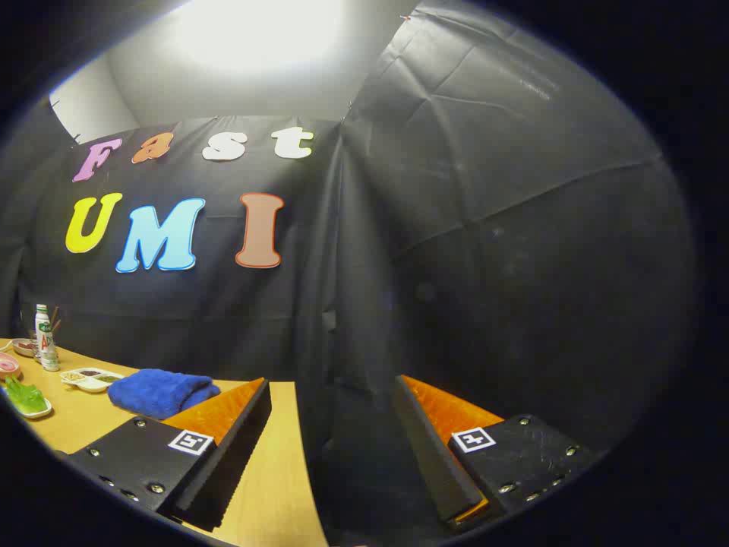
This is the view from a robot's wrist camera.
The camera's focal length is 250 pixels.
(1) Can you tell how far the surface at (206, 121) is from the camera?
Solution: Somewhere near 54.4 centimeters.
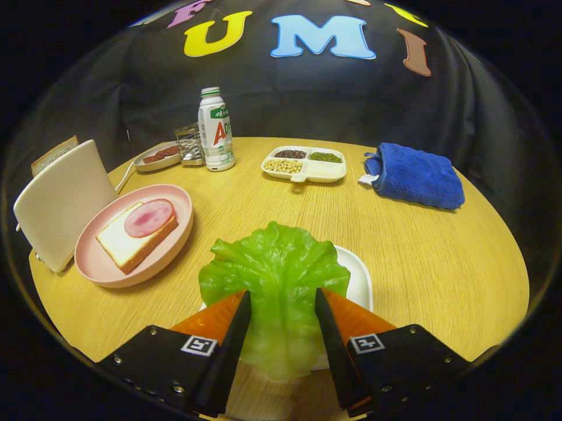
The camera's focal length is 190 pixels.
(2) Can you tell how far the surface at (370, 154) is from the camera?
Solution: Somewhere near 39.1 centimeters.
